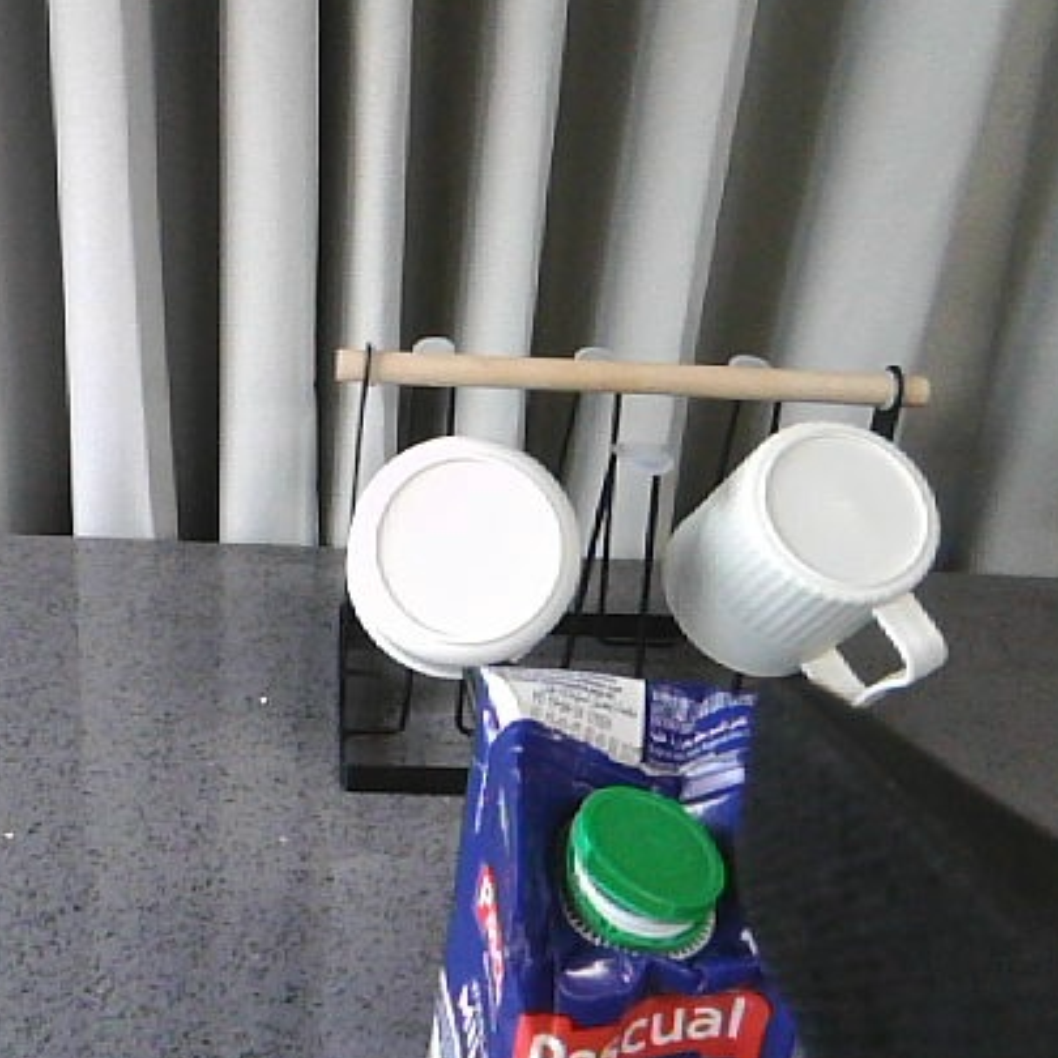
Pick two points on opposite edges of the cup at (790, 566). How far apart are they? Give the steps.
Actual size ≈ 11.2 cm
Edge pixels: (663, 574), (935, 558)
Apparent size = √((935 - 663)² + (574 - 558)²) = 272 px
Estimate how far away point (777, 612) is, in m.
0.491
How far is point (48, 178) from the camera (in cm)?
67.4
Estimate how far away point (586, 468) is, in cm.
68.5
